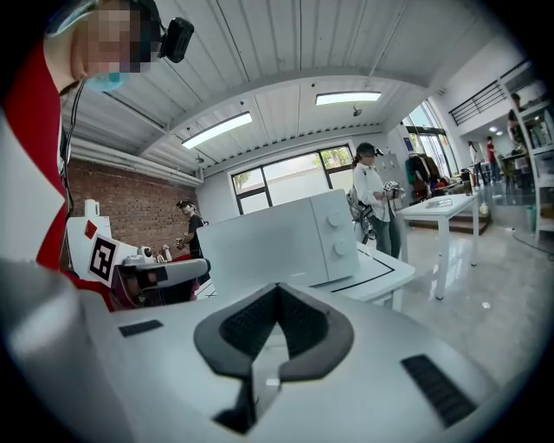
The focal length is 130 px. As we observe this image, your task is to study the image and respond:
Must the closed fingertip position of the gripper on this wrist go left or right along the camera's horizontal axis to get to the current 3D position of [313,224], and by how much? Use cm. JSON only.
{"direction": "right", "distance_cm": 10.0}

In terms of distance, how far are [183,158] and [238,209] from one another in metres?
1.89

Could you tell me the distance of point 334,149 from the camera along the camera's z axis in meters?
3.32

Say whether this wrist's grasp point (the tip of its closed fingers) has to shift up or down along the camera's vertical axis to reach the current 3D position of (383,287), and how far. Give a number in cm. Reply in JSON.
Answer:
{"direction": "down", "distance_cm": 11.1}

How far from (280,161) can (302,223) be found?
3.53 meters

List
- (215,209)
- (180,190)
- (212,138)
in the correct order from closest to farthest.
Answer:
(212,138) → (180,190) → (215,209)

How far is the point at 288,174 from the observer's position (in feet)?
11.40

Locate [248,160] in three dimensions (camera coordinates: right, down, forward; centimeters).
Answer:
(-75.3, -152.7, 325.6)

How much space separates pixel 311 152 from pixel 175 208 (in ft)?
12.38

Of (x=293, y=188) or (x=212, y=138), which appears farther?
(x=293, y=188)

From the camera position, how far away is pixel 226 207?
3.46 m

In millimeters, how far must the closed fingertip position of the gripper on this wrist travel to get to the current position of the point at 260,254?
239

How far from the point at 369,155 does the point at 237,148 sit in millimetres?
2828

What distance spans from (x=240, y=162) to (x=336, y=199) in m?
3.43

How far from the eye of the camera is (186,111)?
1.38 metres

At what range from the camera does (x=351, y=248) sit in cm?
31.5

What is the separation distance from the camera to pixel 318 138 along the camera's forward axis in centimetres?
302.2

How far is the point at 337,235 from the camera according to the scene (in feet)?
1.05

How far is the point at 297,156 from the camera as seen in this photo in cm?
342.4

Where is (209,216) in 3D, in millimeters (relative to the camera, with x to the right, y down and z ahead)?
(-1927, -40, 3497)

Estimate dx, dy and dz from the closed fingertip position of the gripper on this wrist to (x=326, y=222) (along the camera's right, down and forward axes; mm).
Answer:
(134, -41, 217)

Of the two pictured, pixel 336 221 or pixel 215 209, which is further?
pixel 215 209

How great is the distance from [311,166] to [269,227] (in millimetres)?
3533

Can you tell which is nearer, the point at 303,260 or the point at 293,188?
the point at 303,260

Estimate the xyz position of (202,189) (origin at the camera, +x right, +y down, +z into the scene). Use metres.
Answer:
(-2.201, -0.852, 3.477)

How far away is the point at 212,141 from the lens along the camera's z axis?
232.3 centimetres

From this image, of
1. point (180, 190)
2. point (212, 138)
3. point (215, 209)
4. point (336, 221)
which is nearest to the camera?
point (336, 221)
